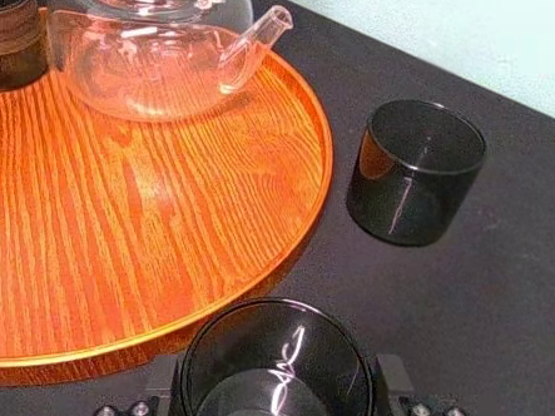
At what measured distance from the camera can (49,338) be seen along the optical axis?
0.730ft

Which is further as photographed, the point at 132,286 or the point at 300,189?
the point at 300,189

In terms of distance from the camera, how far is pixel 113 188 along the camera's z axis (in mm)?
295

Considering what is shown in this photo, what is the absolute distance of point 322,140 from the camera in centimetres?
33.3

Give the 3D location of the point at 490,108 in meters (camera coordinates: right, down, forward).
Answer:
(0.171, -0.080, 0.403)

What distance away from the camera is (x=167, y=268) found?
0.842 ft

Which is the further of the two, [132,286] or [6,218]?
[6,218]

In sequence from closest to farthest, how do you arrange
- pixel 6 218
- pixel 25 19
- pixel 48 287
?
pixel 48 287 → pixel 6 218 → pixel 25 19

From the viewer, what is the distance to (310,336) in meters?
0.191

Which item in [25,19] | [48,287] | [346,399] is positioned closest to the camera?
[346,399]

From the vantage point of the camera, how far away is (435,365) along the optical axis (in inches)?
9.36

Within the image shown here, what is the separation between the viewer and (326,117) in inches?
14.74

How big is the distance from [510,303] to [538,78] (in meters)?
0.221

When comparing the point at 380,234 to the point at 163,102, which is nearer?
the point at 380,234

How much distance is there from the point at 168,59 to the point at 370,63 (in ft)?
0.665

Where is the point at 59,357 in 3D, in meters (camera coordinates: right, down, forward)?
(-0.091, 0.063, 0.201)

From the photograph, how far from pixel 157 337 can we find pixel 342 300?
9.9 centimetres

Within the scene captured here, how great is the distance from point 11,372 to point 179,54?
7.94 inches

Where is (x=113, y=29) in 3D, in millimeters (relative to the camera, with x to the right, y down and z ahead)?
(-99, -108, 297)

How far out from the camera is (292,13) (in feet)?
1.631

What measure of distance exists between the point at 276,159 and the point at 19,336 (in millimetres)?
183

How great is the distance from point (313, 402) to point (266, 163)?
16.7 cm

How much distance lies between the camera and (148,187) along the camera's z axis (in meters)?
0.298
